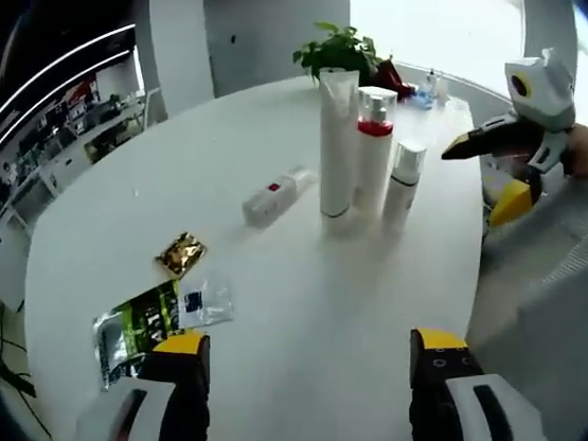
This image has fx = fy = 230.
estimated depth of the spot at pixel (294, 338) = 188 millimeters.
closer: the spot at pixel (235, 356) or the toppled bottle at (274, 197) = The spot at pixel (235, 356).
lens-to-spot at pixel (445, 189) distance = 336 millimeters.
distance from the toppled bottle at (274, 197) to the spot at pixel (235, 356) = 203 millimeters.
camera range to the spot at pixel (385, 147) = 226 millimeters.
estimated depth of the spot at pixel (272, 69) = 2461 millimeters.
